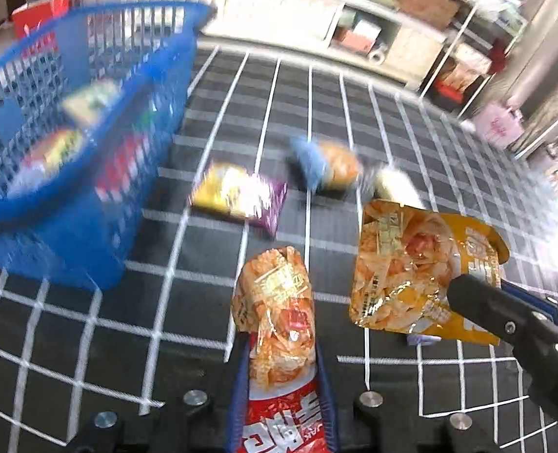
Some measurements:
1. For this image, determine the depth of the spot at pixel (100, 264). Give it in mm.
166
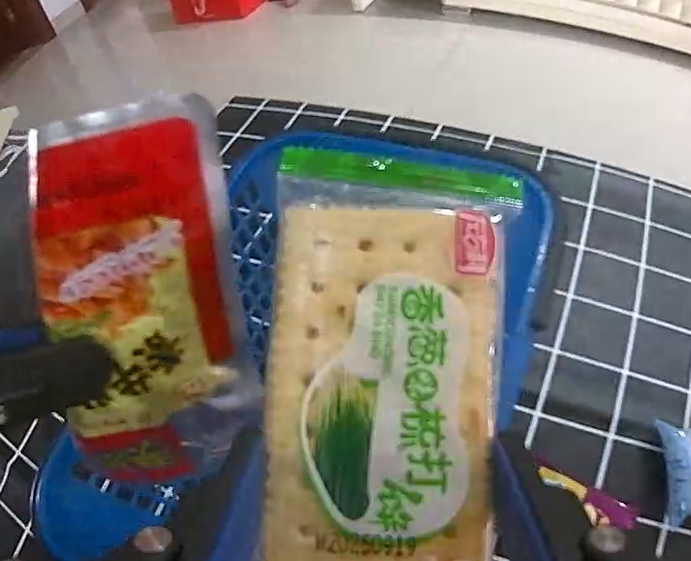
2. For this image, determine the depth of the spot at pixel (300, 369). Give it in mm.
117
